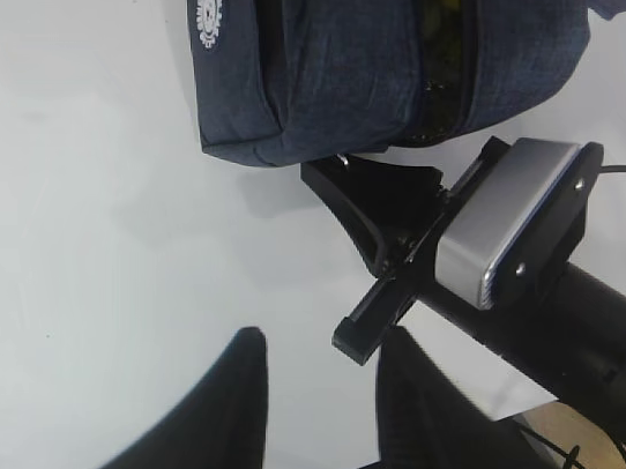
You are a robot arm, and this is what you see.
<question>How far is the spot at pixel x=114, y=8 from where the picture was taken? Roughly is fine.</question>
<answer>322 mm.</answer>
<question>Report the depth value at the spot at pixel x=366, y=460. Roughly is fine.</question>
<answer>390 mm.</answer>
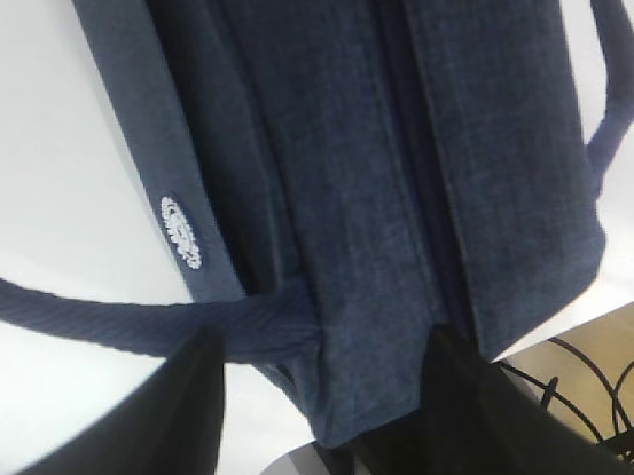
<question>How far is the spot at pixel x=451, y=402 from where the picture was taken? Roughly is fine.</question>
<answer>99 mm.</answer>
<question>Report the depth value at the spot at pixel x=38, y=458. Roughly is fine.</question>
<answer>307 mm.</answer>
